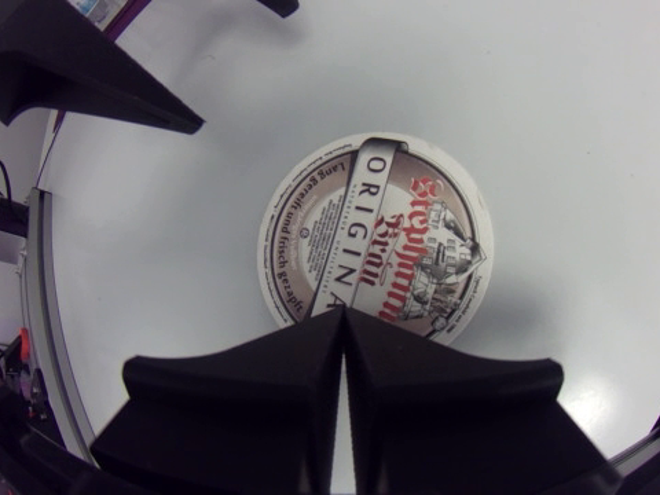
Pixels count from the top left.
is the spot at pixel 198,201 further away than 3.1 inches from cam Answer: yes
Along the viewing direction, how far away is the spot at pixel 304,333 (inches)? Answer in a sentence. Answer: That's 3.8 inches.
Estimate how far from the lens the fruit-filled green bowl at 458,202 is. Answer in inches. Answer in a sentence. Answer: I can't spot any fruit-filled green bowl.
If I'm looking through this camera, how far away is the coaster at 374,248 (inches)? Tell me briefly. Answer: Approximately 4.8 inches.
